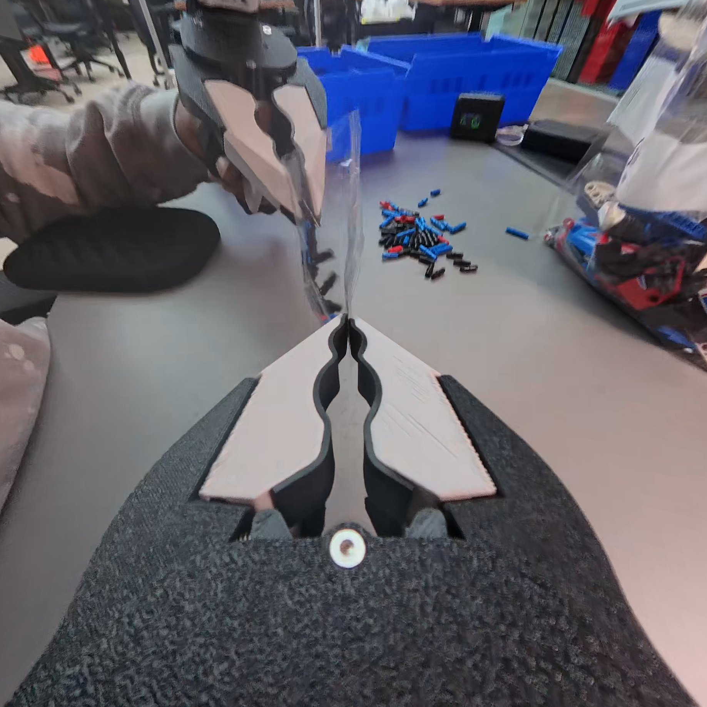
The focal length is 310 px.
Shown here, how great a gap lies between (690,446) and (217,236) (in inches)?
16.10

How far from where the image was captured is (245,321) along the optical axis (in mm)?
252

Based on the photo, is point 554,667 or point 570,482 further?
point 570,482

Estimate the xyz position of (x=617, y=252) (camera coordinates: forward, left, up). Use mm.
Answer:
(228, -194, 75)

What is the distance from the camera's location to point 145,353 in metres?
0.231

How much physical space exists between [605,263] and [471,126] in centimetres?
40.8

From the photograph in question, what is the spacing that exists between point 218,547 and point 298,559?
0.016 metres

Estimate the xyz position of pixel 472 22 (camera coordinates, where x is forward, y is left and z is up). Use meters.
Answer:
(2.477, -0.964, 2.687)

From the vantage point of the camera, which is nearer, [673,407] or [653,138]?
[653,138]

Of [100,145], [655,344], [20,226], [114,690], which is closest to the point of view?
[114,690]

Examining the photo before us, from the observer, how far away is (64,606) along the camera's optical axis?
0.140 m

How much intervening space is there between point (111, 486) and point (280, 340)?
13.3 centimetres

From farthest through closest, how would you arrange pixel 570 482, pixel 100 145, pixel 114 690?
1. pixel 100 145
2. pixel 570 482
3. pixel 114 690

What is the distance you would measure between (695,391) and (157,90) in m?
0.480

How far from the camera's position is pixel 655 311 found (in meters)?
0.226

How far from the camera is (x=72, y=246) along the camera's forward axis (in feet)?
0.935

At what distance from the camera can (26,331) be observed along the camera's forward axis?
8.32 inches

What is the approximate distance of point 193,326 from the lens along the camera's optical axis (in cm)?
24.8

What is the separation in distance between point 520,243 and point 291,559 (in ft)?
1.194

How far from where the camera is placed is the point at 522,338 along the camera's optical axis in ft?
0.793

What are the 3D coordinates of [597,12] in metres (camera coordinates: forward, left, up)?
(3.438, -2.737, 3.829)

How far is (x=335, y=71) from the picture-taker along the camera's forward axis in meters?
0.531

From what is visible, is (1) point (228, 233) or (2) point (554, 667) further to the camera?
(1) point (228, 233)
